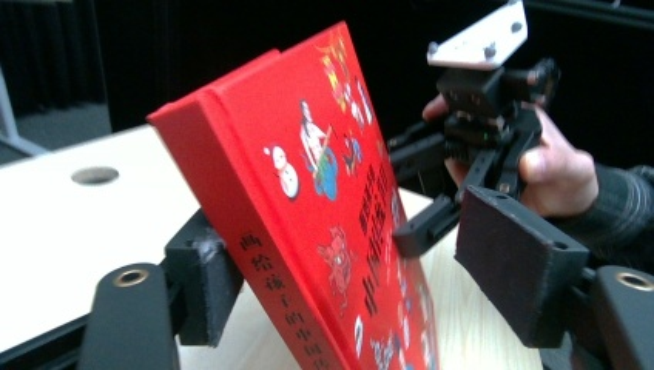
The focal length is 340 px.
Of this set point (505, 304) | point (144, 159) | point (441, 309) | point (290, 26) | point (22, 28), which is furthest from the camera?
point (22, 28)

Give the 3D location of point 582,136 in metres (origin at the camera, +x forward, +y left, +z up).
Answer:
(1.023, -0.787, 0.151)

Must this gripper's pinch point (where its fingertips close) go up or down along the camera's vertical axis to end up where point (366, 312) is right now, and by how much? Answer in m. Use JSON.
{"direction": "down", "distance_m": 0.039}

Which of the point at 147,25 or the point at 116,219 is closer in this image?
the point at 116,219

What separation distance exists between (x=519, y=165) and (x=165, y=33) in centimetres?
161.3

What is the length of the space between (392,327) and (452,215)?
3.29 inches

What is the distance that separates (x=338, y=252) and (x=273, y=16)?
4.777ft

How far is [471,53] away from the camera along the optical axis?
200mm

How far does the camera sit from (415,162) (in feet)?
0.823

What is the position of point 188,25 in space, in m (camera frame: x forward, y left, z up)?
(1.525, 0.632, 0.734)

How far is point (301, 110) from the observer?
109 mm

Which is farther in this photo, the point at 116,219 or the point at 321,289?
the point at 116,219

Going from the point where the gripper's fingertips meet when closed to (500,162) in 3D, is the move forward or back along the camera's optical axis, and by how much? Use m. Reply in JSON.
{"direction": "forward", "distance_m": 0.095}

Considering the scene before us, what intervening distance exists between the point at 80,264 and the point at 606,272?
35.4 cm

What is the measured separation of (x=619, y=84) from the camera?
92.9 cm

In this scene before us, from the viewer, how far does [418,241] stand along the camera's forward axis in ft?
0.633

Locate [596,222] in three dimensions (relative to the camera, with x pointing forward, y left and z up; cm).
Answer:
(28.2, -22.9, -3.2)

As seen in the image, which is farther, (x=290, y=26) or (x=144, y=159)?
(x=290, y=26)

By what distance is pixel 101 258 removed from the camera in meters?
0.299

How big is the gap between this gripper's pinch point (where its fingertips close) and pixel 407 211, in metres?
0.379

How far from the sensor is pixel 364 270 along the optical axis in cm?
13.2

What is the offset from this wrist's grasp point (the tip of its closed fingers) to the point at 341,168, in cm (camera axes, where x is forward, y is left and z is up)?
(2.0, 0.4, 1.4)

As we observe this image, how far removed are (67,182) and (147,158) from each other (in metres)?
0.104

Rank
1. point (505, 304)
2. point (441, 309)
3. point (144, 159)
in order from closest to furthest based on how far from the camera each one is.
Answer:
1. point (505, 304)
2. point (441, 309)
3. point (144, 159)

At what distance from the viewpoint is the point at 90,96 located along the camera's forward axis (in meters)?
2.313

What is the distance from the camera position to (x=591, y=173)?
25.0cm

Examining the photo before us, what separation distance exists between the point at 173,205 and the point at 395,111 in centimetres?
105.4
